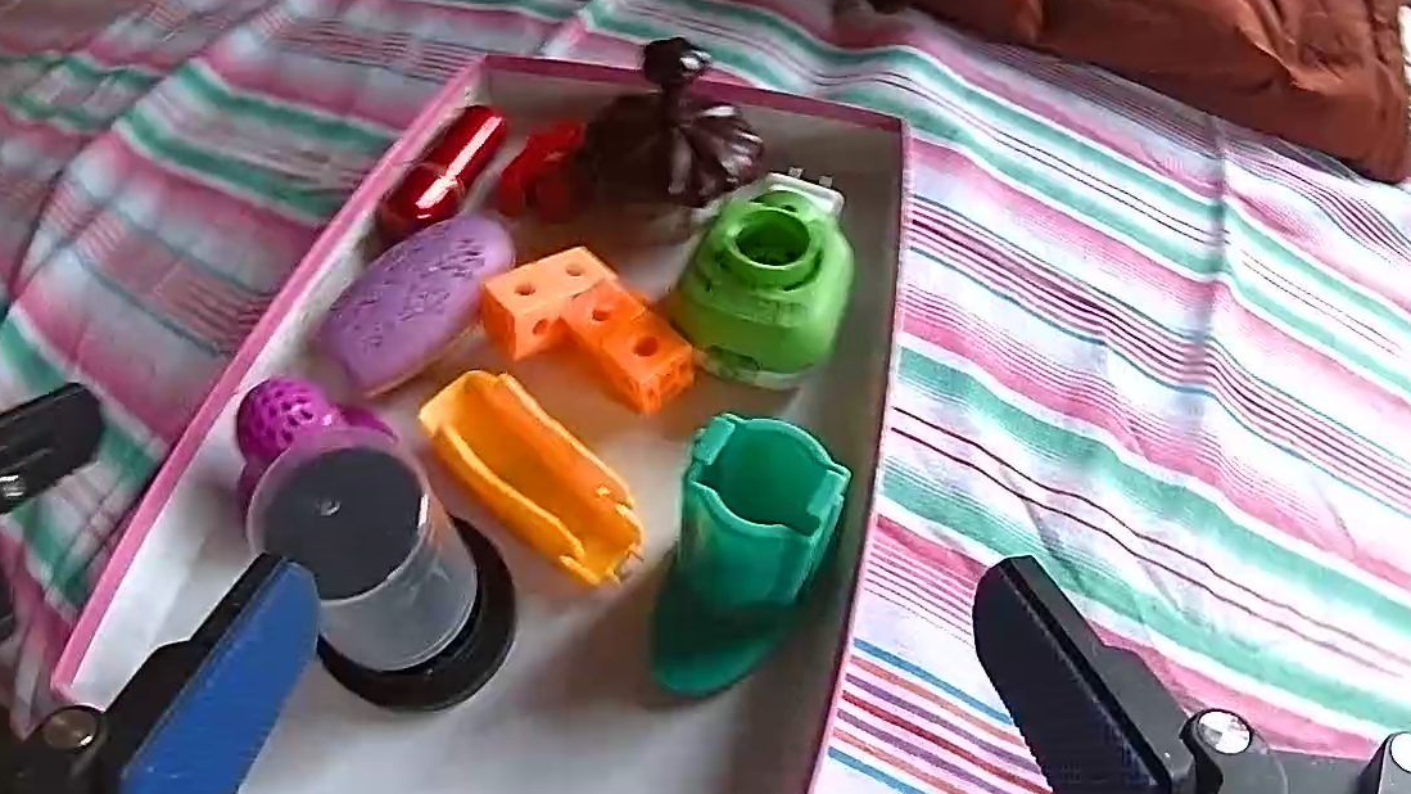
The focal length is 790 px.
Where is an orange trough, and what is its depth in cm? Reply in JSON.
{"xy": [533, 469], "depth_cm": 20.8}
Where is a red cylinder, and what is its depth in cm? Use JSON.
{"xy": [446, 179], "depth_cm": 28.3}
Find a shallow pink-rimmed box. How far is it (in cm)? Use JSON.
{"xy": [546, 789], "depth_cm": 16.9}
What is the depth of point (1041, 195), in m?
0.316
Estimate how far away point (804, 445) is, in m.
0.166
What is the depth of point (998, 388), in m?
0.250
